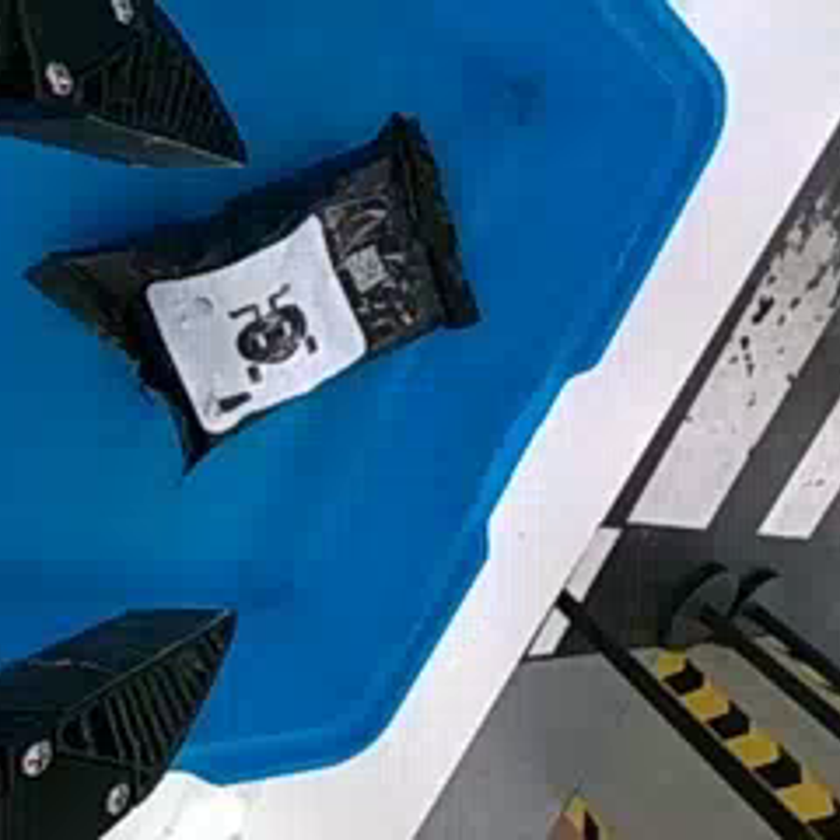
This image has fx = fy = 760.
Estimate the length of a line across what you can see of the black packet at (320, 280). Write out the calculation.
Real size ≈ 12.3 cm
Edge pixels: (134, 356), (449, 228)
Apparent size = sqrt((449 - 134)^2 + (356 - 228)^2) = 340 px
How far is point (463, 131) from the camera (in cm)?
30.1
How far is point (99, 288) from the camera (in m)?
0.229
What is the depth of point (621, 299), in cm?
29.3
